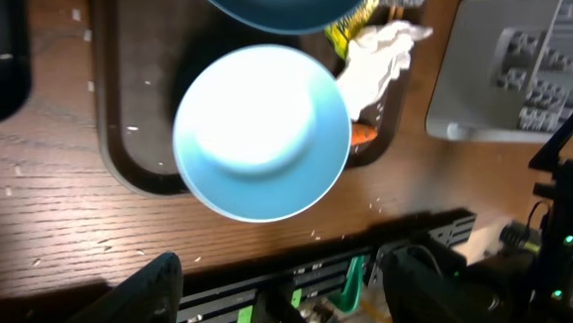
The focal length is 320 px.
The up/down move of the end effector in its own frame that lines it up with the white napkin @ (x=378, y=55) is 0.022 m up.
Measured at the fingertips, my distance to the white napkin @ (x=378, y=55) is 0.263 m.
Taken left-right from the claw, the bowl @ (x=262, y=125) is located 0.016 m left.
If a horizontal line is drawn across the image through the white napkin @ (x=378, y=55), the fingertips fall below it.
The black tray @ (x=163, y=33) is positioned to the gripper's left.
